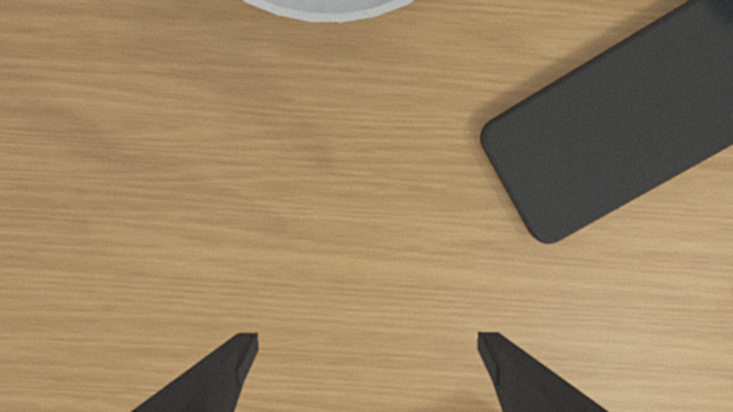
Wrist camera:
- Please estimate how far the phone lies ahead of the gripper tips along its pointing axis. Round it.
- Around 6 cm
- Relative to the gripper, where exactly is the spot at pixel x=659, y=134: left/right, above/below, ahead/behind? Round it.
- Right by 14 cm, then up by 7 cm, then forward by 6 cm
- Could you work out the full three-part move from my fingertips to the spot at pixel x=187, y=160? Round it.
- Left by 9 cm, then up by 6 cm, then forward by 7 cm
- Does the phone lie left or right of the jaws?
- Right
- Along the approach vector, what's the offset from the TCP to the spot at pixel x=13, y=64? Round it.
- Around 6 cm
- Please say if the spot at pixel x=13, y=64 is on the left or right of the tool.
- Left
